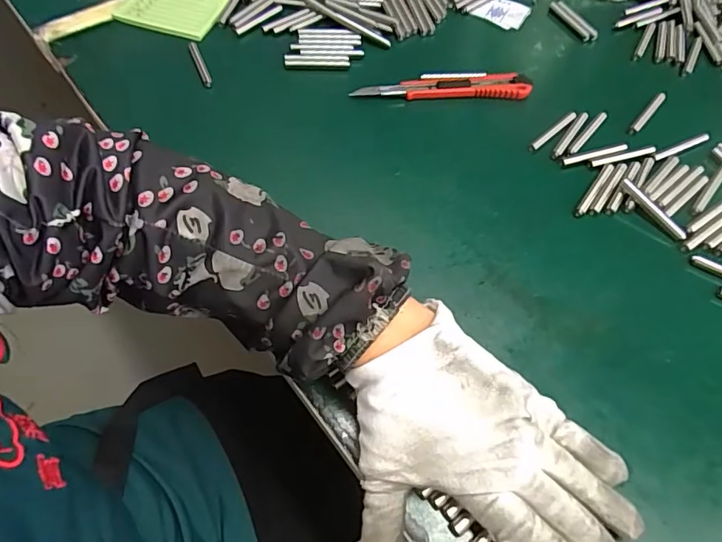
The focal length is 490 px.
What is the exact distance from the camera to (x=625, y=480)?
267 millimetres

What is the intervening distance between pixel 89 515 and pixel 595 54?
54.9cm

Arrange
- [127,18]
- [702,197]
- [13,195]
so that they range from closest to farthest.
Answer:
[13,195] → [702,197] → [127,18]

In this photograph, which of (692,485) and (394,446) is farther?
(692,485)

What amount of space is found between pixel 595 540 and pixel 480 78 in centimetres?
36.4

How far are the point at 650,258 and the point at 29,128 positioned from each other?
0.385 metres

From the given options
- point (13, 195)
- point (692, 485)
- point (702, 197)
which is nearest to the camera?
point (13, 195)

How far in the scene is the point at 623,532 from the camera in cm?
24.5

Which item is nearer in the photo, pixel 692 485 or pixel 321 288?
pixel 321 288

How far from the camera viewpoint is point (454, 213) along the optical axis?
36.5cm

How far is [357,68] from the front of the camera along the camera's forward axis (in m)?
0.461

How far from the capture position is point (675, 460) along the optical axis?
0.276 metres

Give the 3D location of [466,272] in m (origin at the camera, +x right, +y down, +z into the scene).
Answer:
(0.072, 0.001, 0.336)

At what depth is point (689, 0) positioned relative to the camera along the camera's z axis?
512mm

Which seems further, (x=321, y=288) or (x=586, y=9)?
(x=586, y=9)

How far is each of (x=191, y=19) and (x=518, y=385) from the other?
0.465m

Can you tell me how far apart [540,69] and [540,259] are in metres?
0.220

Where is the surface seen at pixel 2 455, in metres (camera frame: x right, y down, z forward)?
(-0.157, 0.081, 0.214)

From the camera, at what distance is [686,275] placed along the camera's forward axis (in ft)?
1.132

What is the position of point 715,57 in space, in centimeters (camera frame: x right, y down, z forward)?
(34.3, -20.7, 47.2)

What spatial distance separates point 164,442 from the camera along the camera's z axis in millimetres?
427

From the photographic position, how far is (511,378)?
269mm

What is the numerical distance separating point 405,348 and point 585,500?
0.395 feet
